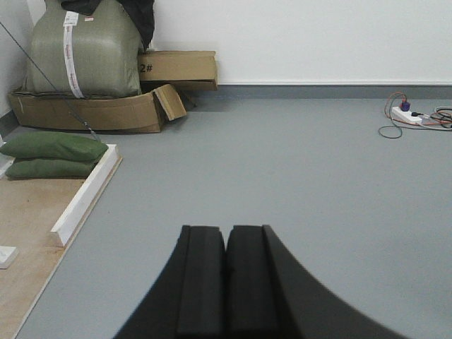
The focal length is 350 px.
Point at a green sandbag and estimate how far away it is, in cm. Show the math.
Position in the image: (60, 145)
Opposite edges: (53, 157), (54, 131)
Size in the image = √((54 - 53)² + (157 - 131)²) = 26 px
Physical size ≈ 13.2 cm
Depth = focal length × physical size / size in the image = 350 × 13.2 / 26 = 177.7 cm
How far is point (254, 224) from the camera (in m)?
1.317
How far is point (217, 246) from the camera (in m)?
0.122
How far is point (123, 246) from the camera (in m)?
1.353
